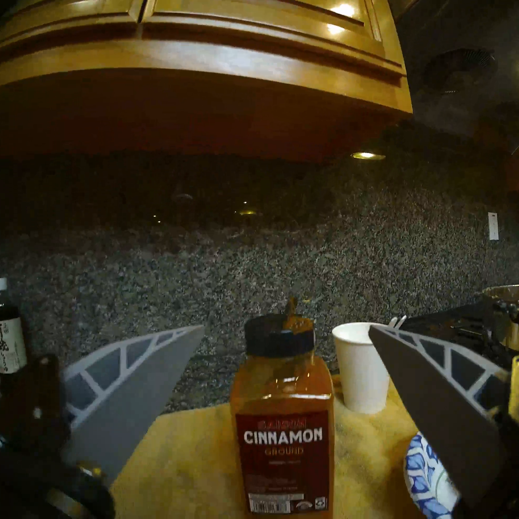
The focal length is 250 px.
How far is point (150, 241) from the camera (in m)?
0.52
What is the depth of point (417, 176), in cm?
77.4
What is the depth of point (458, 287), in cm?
84.3
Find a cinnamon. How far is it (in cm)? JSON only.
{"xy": [282, 413], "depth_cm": 16.2}
